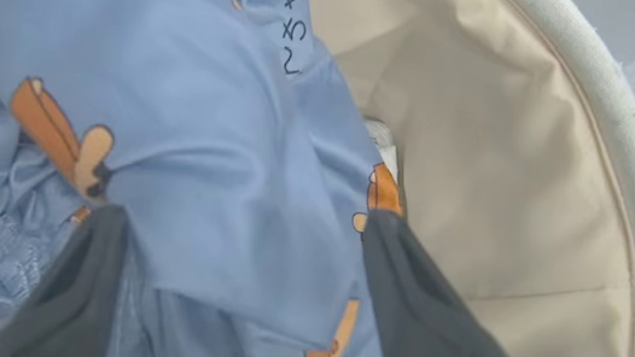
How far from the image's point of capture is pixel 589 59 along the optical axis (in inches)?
7.62

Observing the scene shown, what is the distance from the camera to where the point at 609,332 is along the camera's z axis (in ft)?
0.693

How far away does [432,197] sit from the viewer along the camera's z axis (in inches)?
10.84

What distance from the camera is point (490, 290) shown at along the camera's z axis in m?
0.249

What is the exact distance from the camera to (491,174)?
247 millimetres
